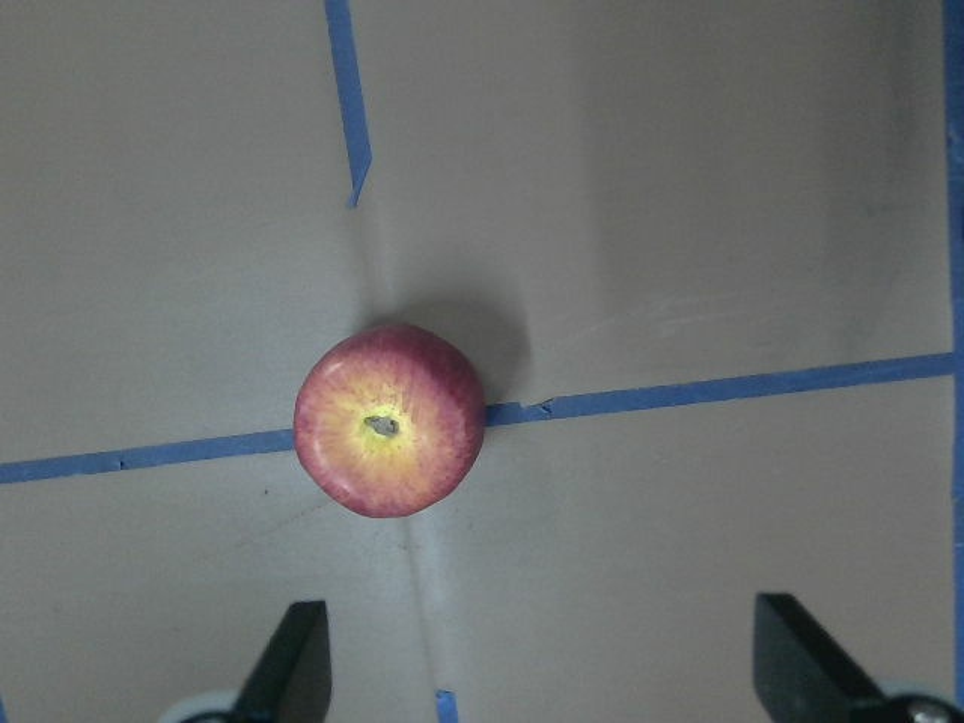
1. How far would the fingers have to move in a straight line to touch the red apple? Roughly is fine.
11 centimeters
